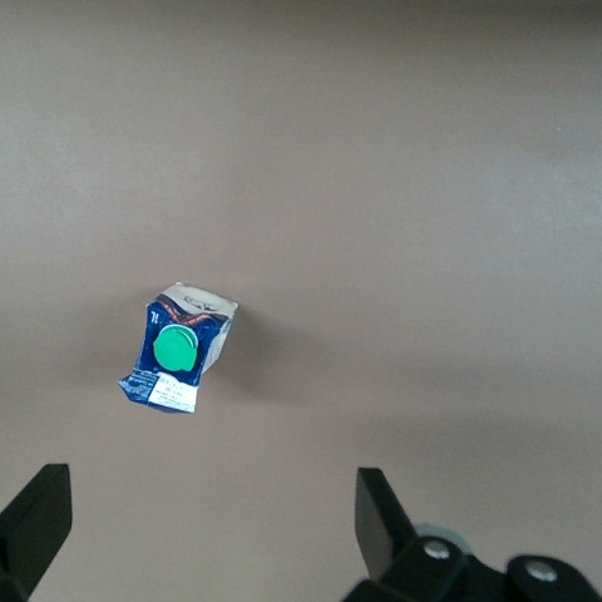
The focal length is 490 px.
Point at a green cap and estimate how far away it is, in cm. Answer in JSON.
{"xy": [176, 344], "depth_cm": 36.2}
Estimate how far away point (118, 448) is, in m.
0.578
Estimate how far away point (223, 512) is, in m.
0.583
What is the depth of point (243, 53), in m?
0.523
